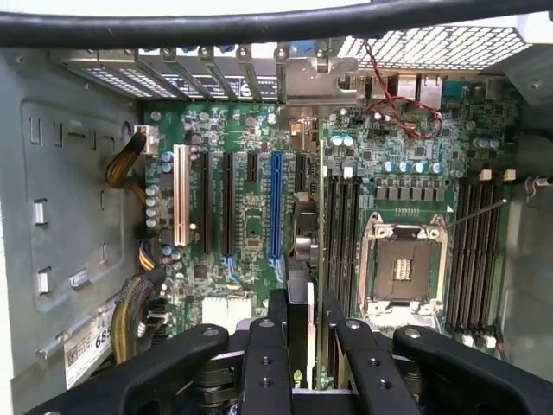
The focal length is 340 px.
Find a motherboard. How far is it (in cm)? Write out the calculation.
Pixel: (233, 170)
Edges: (147, 206), (507, 208)
Span in the image = √((507 − 147)² + (208 − 206)²) = 360 px
Real span ≈ 31.6 cm
Depth = focal length × real span / span in the image = 340 × 31.6 / 360 = 29.8 cm
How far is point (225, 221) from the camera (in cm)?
29.3
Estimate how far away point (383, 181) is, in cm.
29.6
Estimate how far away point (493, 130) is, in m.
0.29
